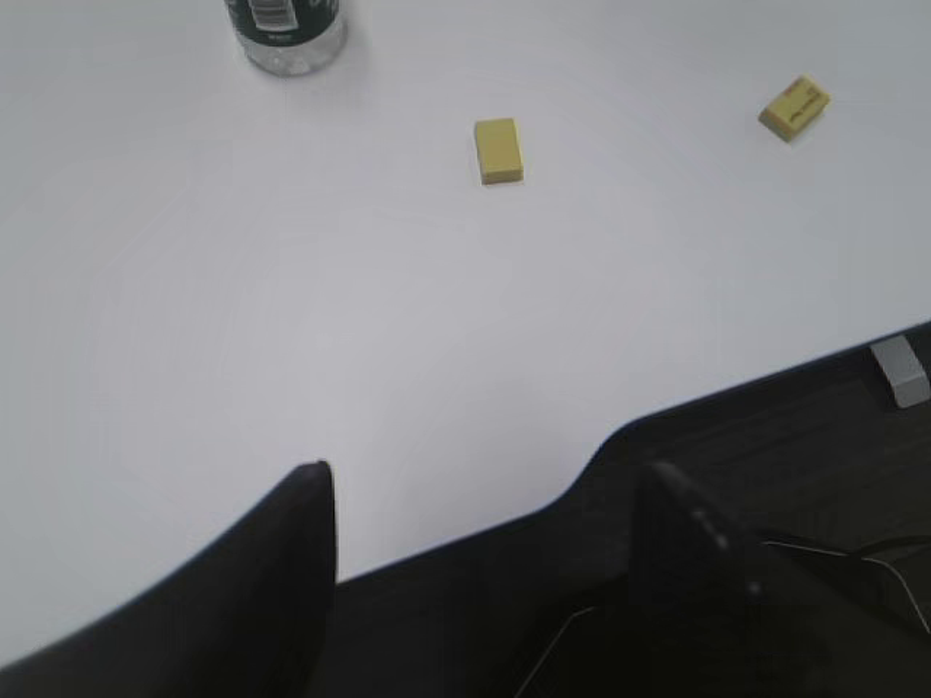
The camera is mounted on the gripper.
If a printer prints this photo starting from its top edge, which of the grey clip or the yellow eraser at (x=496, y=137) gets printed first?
The yellow eraser

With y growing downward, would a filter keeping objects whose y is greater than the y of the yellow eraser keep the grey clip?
Yes

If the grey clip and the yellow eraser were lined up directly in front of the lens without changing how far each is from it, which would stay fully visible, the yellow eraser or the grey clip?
The yellow eraser

